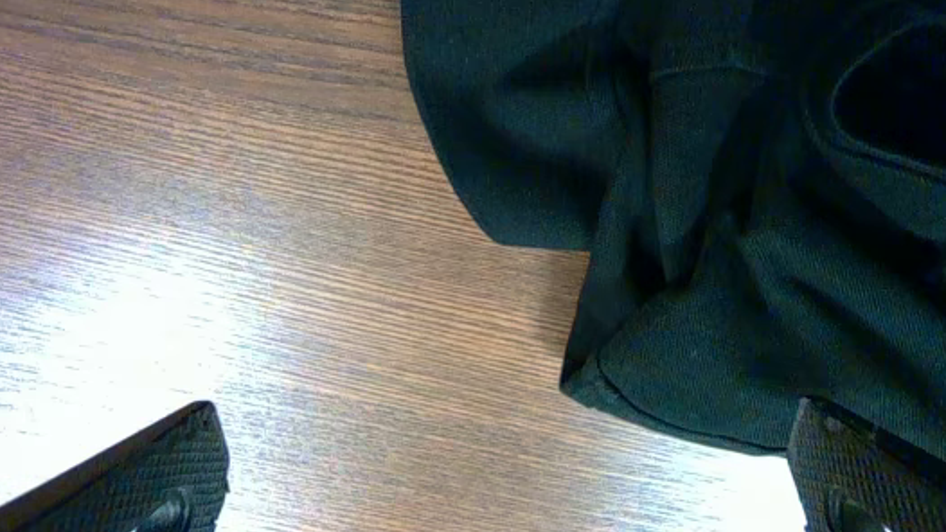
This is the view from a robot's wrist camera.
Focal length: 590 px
forward gripper travel left to the black fabric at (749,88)	8.1 cm
the black fabric up/down from approach axis (gripper frame)	3.7 cm up
the black fabric left-right relation to gripper	right
